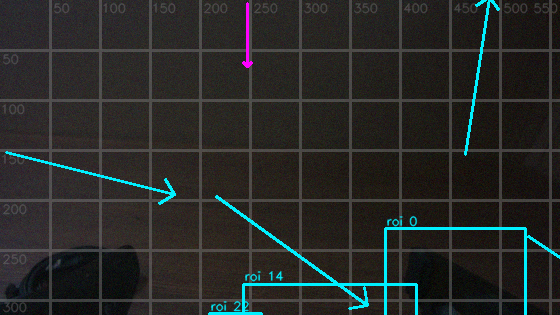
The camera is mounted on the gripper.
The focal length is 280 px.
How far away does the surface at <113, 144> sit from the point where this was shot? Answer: Approx. 24.1 in
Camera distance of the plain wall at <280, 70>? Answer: Approx. 22.6 in
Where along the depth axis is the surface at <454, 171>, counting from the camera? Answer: Approx. 22.6 in
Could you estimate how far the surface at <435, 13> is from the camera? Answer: Approx. 20.4 in
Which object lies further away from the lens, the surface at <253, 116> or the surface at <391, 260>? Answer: The surface at <253, 116>
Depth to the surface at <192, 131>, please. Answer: Approx. 25.2 in
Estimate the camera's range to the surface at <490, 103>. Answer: Approx. 22.9 in
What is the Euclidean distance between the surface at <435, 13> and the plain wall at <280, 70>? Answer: Approx. 11.9 in
